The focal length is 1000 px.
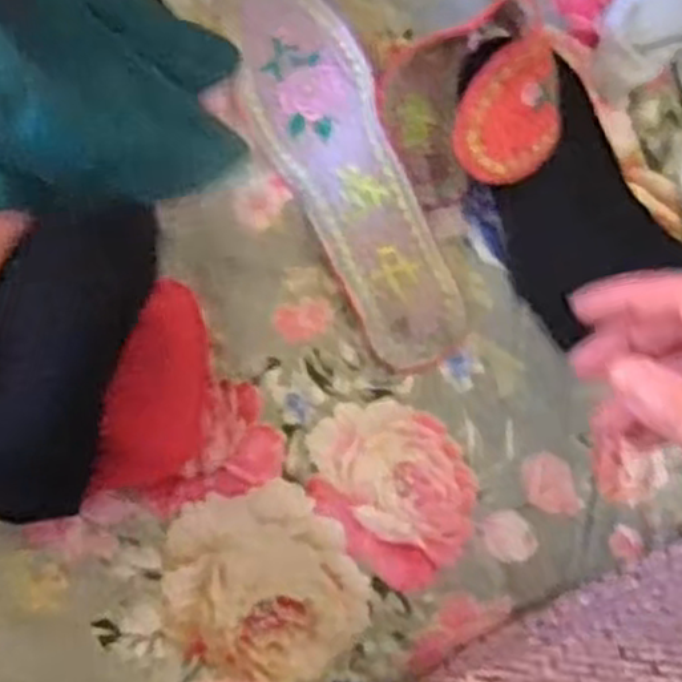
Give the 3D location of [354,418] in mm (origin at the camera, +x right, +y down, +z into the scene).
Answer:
(7, 37, 509)

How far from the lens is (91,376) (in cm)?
46.7

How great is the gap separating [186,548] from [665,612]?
0.730 feet

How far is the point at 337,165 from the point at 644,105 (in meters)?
0.174

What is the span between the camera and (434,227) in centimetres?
51.3

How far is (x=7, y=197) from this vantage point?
0.312 meters

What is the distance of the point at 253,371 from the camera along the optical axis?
0.508 metres

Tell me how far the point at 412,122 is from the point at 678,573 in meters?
0.253

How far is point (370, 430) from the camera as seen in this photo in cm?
50.9

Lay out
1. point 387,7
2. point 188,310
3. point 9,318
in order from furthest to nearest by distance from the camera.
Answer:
point 387,7, point 188,310, point 9,318

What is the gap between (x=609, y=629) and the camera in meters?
0.458

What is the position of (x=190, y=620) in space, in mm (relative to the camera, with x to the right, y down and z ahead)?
(-73, 133, 500)

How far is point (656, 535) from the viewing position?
0.530m

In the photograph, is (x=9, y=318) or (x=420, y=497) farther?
(x=420, y=497)

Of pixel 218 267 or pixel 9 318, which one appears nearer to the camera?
pixel 9 318

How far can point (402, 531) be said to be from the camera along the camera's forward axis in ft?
1.673

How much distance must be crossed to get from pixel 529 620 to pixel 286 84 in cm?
30.0

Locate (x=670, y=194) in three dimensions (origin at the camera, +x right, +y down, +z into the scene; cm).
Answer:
(17.4, -7.8, 52.4)

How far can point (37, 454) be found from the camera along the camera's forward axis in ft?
1.507

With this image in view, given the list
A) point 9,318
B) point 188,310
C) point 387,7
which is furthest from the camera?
point 387,7

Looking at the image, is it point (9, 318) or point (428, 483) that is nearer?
point (9, 318)

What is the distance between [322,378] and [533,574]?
0.147 m
